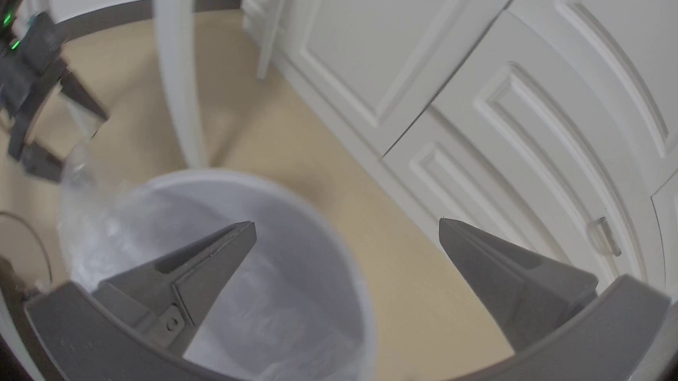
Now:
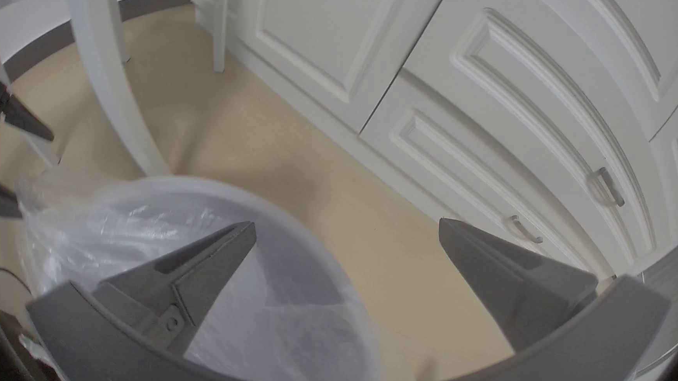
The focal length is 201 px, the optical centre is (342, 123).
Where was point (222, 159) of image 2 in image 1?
[253, 159]
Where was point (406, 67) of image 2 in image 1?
[434, 104]
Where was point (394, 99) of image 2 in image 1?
[419, 131]
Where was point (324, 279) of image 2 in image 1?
[341, 271]
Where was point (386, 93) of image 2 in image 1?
[413, 124]
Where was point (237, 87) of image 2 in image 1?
[275, 96]
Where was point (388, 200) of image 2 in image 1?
[399, 223]
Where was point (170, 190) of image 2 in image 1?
[230, 180]
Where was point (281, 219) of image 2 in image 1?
[317, 216]
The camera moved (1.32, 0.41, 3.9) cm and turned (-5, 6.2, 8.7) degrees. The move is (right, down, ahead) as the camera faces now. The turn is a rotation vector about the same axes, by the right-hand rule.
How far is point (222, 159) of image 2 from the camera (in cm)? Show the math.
In image 1: (253, 159)
Lens distortion: too large to triangulate
Depth ≈ 36.4 cm
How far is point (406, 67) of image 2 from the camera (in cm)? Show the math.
In image 1: (434, 104)
Lens distortion: small
Corrected for the turn = (434, 104) rotated by (5, -6.2, -8.7) degrees = (405, 76)
Disparity in y = 76 − 67 = 9 px, too small to triangulate
Depth ≈ 28.9 cm
